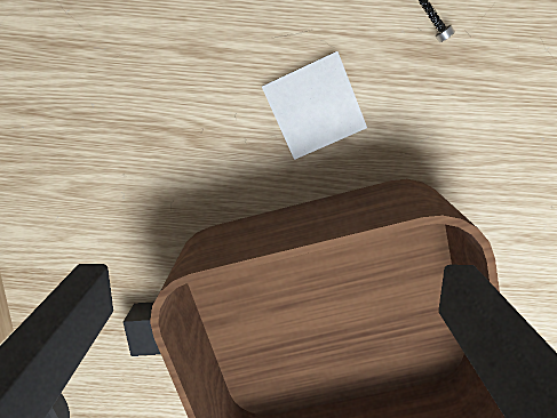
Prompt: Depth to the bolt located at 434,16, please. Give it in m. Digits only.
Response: 0.284

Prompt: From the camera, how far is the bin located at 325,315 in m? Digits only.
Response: 0.363

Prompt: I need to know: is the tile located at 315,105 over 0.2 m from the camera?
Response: Yes

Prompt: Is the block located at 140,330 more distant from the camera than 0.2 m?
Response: Yes

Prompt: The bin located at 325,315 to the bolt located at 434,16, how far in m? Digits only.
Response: 0.232

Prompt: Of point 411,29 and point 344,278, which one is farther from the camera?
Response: point 344,278

